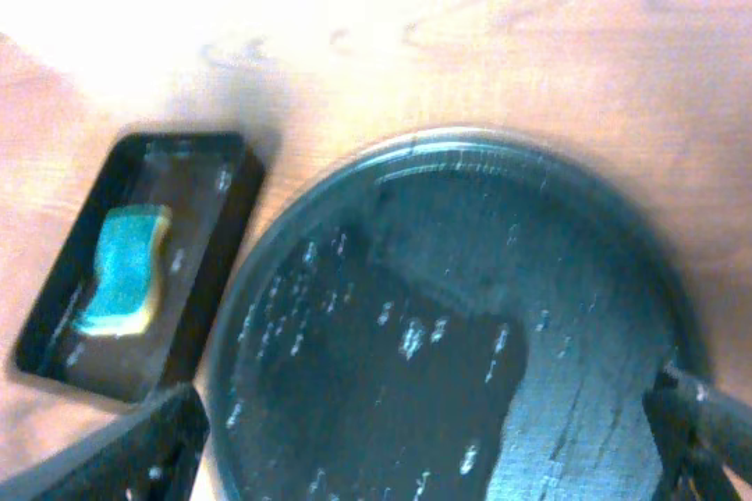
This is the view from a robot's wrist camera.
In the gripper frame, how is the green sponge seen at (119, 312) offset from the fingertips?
27.2 cm left / 15.2 cm down / 27.5 cm forward
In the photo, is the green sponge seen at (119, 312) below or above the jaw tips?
above
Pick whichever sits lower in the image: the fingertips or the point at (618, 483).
the point at (618, 483)
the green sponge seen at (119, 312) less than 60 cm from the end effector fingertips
yep
